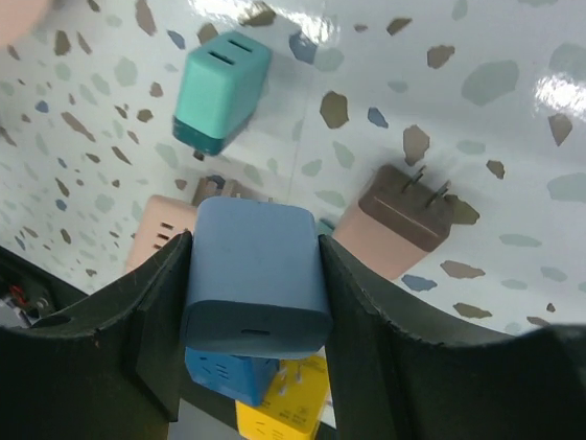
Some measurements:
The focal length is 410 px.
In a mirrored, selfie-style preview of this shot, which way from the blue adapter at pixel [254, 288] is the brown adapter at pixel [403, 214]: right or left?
left

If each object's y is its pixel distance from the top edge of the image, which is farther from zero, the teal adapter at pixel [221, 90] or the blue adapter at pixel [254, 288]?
the blue adapter

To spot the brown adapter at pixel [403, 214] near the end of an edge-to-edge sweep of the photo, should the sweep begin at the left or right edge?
left

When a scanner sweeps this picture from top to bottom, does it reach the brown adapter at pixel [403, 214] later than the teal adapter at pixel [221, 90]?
yes

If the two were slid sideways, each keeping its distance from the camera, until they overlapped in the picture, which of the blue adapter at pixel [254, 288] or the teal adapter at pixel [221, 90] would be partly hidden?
the teal adapter

